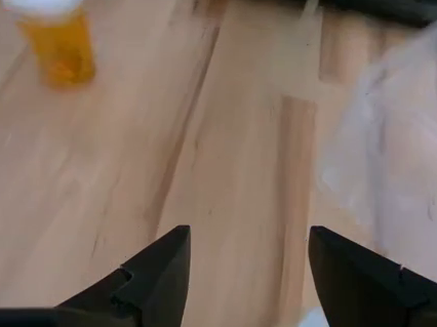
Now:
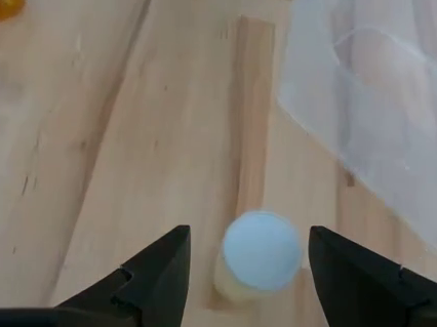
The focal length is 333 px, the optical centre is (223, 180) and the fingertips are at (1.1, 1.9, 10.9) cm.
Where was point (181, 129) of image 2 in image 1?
[232, 200]
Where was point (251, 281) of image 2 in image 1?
out of view
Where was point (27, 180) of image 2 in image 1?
[96, 242]
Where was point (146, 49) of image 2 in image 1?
[201, 121]
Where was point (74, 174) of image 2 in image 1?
[138, 239]
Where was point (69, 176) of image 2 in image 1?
[134, 241]
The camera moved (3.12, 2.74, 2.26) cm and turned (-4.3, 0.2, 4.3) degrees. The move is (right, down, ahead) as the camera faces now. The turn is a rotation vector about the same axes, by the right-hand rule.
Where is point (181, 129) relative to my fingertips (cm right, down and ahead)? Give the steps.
In image 1: (232, 200)
Lens distortion: small
With the camera's turn undone = (232, 200) rotated by (4.3, -0.2, -4.3) degrees = (231, 174)
Parallax in x = 231 − 181 = 50 px
Pixels from centre = 231 − 223 = 8 px
Depth = (focal length × move right − pixels from centre × move ahead) ÷ parallax = (333 × 3.12 − 8 × 2.26) ÷ 50 = (1038.96 − 18.08) ÷ 50 = 1020.88 ÷ 50 = 20.4 cm
Right of the camera = (x − centre x) × depth ÷ focal length = (181 − 223) × 20.4 ÷ 333 = -2.6 cm
Down from the camera = (y − centre y) × depth ÷ focal length = (129 − 180) × 20.4 ÷ 333 = -3.1 cm
Offset = (right, down, depth) − fingertips = (-2.6, -3.1, 20.4) − (1.1, 1.9, 10.9) = (-3.7, -5.0, 9.5) cm
Would closing now pinch that exact spot? no
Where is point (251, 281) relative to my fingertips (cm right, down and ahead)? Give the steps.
In image 1: out of view, so can't triangulate
Depth ≈ 10.3 cm
Right of the camera = (x − centre x) × depth ÷ focal length = (251 − 223) × 10.3 ÷ 333 = 0.9 cm
Down from the camera = (y − centre y) × depth ÷ focal length = (281 − 180) × 10.3 ÷ 333 = 3.1 cm
Offset = (right, down, depth) − fingertips = (0.9, 3.1, 10.3) − (1.1, 1.9, 10.9) = (-0.2, 1.2, -0.6) cm
Would closing now pinch that exact spot? yes
